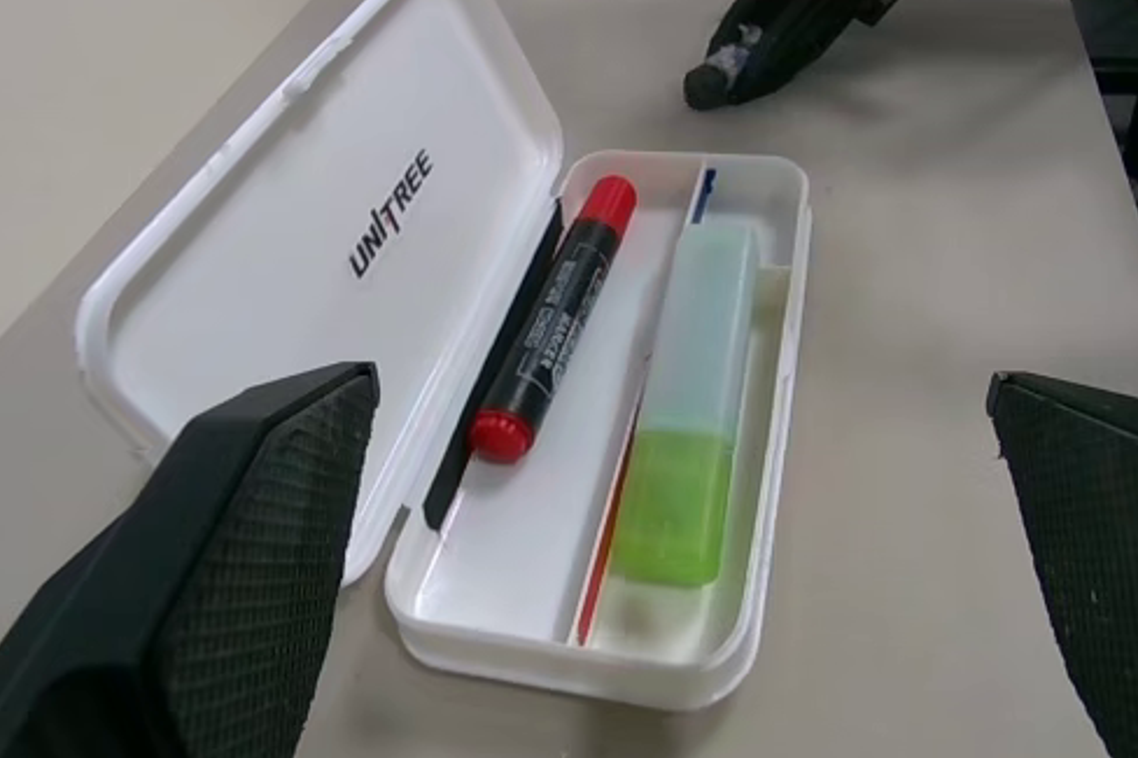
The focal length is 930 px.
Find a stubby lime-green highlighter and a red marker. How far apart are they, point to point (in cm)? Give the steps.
Stubby lime-green highlighter: at (675, 500), depth ≈ 22.5 cm
Red marker: at (509, 420), depth ≈ 24.4 cm
Gap in the image plane ≈ 4.6 cm
Depth gap = 24.4 − 22.5 = 1.9 cm
Straight-line distance = √(gap in the image plane² + depth gap²) = √(4.6² + 1.9²) = 5.0 cm
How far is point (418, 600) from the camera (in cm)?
22.4
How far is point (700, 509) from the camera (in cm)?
22.3
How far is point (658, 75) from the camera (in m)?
0.396
